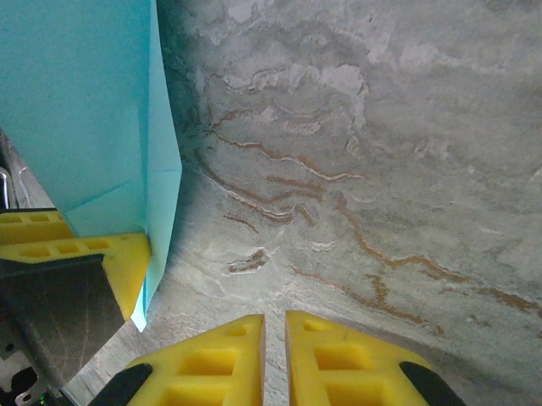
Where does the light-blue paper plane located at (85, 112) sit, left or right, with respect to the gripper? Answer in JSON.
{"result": "left"}

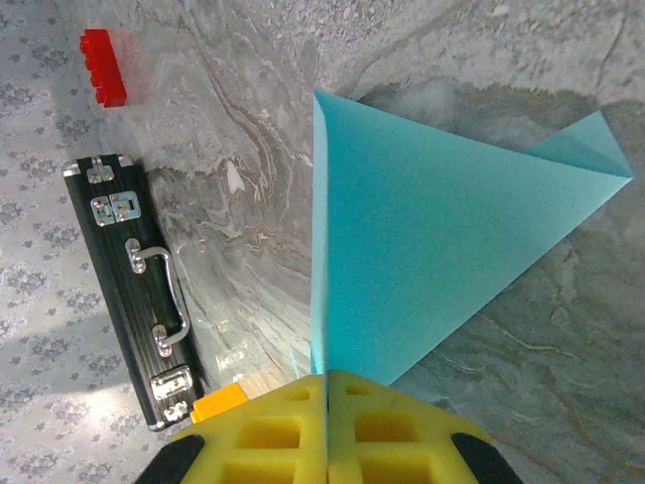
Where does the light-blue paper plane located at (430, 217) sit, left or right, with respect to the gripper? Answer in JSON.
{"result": "right"}

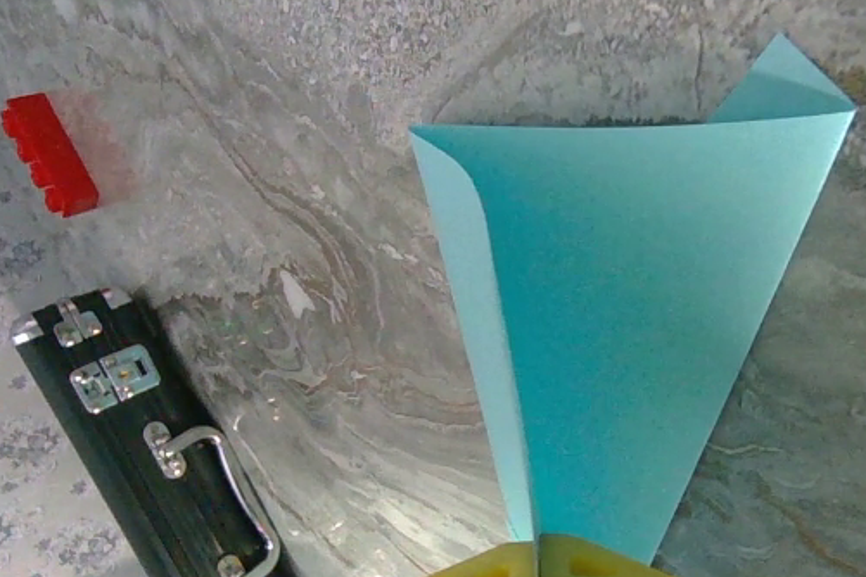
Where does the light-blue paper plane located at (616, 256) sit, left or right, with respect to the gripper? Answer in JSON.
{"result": "right"}

